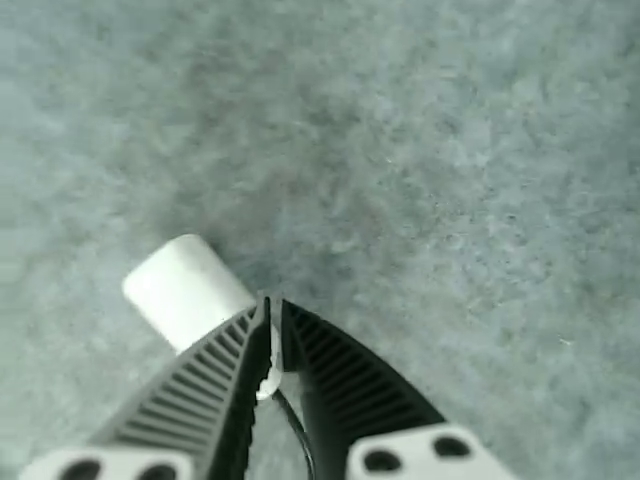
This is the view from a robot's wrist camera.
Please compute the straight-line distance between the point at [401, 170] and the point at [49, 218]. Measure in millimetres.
116mm.
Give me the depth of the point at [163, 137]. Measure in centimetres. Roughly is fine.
14cm.
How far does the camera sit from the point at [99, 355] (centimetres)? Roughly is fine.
16cm.
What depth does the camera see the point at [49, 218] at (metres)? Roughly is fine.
0.15m.
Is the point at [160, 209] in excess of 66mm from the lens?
Yes.
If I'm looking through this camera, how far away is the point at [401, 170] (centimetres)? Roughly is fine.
13cm.
